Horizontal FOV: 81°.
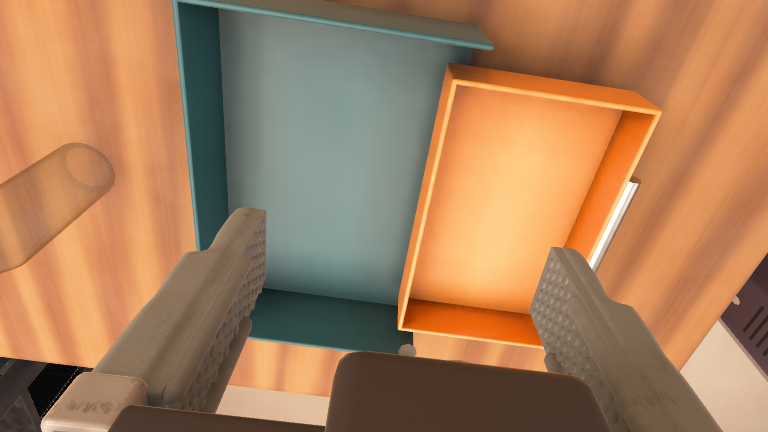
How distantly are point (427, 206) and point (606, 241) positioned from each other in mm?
117

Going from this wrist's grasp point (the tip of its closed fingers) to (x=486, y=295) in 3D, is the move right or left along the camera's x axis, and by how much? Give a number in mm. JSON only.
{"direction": "right", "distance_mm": 70}

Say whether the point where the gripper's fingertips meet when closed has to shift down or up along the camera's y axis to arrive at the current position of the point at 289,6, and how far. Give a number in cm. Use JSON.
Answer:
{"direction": "up", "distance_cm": 11.8}

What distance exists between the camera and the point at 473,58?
268mm

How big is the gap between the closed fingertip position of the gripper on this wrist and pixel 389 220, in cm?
16.9

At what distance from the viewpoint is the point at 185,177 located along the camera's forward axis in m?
0.318

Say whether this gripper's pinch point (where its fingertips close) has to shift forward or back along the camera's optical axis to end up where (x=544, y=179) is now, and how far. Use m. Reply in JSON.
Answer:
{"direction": "forward", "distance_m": 0.132}

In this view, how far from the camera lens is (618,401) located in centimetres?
9.9

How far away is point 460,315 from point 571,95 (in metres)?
0.179

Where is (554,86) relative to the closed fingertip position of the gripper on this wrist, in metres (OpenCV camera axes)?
(0.084, -0.085, 0.086)

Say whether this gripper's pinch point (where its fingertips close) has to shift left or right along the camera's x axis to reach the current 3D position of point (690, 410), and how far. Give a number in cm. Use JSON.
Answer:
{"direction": "right", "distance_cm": 5.7}

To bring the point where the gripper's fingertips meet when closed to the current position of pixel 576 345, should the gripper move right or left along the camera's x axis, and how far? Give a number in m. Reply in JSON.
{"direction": "right", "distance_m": 0.047}

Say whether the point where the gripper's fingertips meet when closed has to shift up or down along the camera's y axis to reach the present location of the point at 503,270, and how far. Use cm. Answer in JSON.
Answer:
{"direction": "down", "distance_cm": 2.4}

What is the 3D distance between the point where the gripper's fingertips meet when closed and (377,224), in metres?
0.172

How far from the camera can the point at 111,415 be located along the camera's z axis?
7.5cm

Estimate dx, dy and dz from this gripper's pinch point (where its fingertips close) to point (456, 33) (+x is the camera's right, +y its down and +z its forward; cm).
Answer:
(2.9, -10.6, 6.6)

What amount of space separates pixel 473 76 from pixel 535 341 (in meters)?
0.198

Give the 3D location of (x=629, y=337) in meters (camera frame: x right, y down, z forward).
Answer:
(0.061, 0.030, 0.113)

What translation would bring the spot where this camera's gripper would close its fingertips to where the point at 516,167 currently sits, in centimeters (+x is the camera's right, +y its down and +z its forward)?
(7.6, -4.7, 12.9)

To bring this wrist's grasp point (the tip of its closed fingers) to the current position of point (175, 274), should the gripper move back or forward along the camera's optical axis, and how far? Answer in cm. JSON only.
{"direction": "back", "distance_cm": 4.5}
